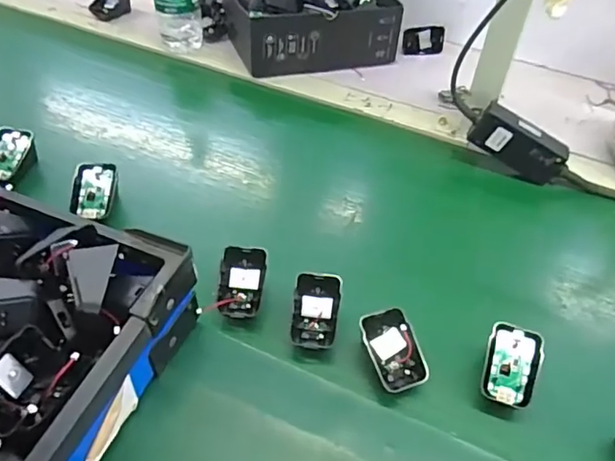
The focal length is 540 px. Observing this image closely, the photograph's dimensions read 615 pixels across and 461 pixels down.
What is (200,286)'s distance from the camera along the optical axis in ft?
1.888

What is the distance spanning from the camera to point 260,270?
51.7 cm

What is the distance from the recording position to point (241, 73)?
0.813 metres

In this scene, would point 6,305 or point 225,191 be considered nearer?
point 6,305

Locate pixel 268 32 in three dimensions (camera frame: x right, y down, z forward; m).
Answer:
(-0.056, -0.281, 0.767)

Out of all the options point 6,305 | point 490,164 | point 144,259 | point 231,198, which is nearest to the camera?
point 6,305

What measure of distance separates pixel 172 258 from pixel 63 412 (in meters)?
0.135

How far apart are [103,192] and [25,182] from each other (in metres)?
0.121

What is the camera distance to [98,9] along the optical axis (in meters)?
0.924

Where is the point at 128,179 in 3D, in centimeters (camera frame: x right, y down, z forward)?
(-21.0, -5.9, 63.3)

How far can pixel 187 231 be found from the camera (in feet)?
1.963

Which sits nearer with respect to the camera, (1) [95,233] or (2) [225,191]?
(1) [95,233]

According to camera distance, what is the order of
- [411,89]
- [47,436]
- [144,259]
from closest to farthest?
[47,436], [144,259], [411,89]

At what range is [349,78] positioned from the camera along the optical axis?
0.837 m

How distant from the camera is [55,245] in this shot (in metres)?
0.440

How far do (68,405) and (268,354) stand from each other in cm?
18.4

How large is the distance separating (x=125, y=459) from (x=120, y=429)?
0.078 ft

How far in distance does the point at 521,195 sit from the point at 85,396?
0.606m

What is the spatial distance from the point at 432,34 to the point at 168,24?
43.1cm

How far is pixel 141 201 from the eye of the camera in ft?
2.015

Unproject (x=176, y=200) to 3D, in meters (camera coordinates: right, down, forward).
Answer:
(-0.150, -0.035, 0.621)

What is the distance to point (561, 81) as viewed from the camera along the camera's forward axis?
85.4 cm

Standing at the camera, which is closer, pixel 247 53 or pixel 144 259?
pixel 144 259
